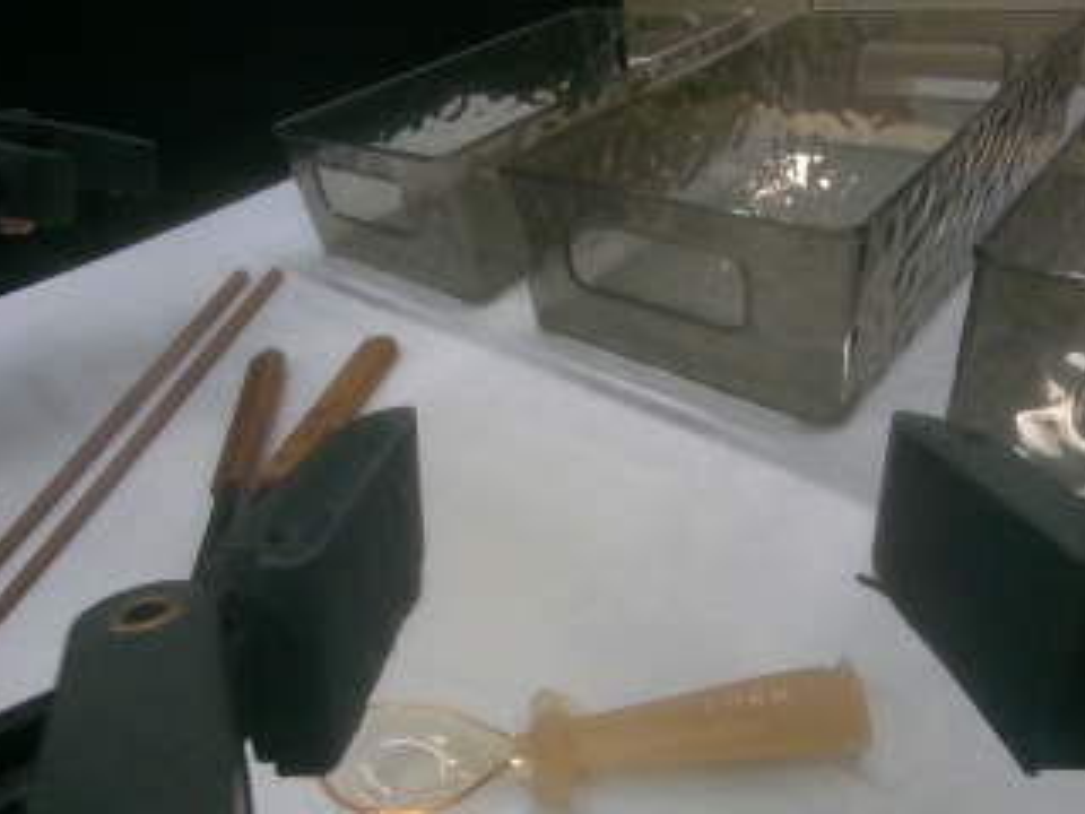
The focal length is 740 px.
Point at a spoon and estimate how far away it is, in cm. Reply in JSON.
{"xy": [425, 754], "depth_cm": 18.9}
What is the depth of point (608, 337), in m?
0.313
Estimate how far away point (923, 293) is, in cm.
28.2
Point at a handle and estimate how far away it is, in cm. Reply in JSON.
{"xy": [781, 717], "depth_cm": 16.7}
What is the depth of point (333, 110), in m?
0.429
